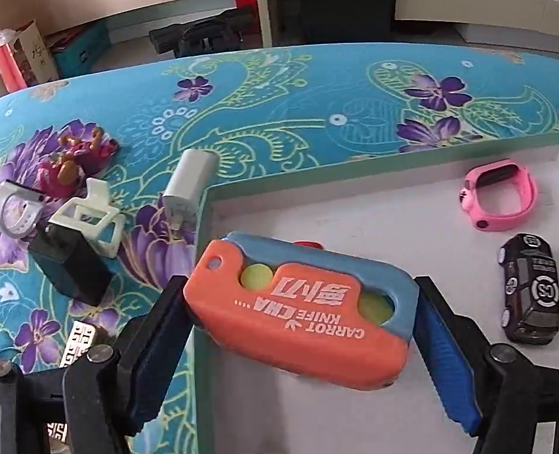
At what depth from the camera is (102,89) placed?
0.395 m

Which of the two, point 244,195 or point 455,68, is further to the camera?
point 455,68

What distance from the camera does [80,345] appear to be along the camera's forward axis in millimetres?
192

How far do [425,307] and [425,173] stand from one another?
0.553 feet

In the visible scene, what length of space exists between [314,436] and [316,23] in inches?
50.24

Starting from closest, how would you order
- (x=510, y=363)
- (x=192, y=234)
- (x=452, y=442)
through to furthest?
(x=510, y=363) < (x=452, y=442) < (x=192, y=234)

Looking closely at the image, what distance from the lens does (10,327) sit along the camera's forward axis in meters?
0.212

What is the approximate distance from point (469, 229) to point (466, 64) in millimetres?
223

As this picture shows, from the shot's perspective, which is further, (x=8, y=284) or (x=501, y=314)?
(x=8, y=284)

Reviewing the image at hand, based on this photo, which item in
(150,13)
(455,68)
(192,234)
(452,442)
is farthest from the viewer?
(150,13)

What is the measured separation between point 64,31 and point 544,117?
1.840 m

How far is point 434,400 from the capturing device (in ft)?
0.529

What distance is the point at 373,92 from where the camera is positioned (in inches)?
12.47

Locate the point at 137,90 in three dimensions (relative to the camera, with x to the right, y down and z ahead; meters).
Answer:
(-0.166, -0.153, 0.372)

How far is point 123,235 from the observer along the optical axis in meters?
0.259

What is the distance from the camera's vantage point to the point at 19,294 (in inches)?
9.04

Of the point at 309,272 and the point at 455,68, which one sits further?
the point at 455,68

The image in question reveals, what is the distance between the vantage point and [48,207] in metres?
0.288

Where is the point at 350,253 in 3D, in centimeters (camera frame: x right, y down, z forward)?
(4.5, 1.7, 22.3)

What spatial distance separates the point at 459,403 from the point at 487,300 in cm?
14.4

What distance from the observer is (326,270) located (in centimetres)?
10.8

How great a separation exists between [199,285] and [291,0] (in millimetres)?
1462

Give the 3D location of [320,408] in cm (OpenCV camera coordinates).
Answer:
(2.0, 9.5, 17.0)
